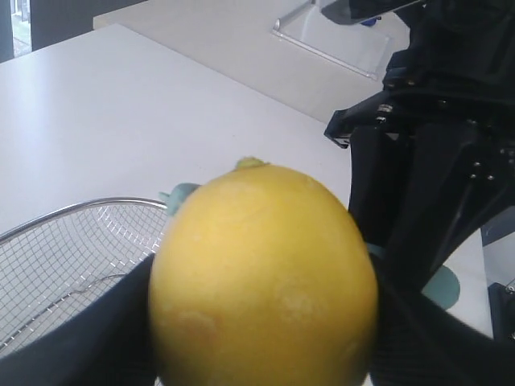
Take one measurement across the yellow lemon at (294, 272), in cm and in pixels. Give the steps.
Physical span ≈ 5.2 cm
Edge pixels: (152, 272), (373, 272)
Span in the image = 373 - 152 = 221 px
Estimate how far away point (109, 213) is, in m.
0.38
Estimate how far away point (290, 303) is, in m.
0.08
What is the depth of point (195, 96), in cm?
69.7
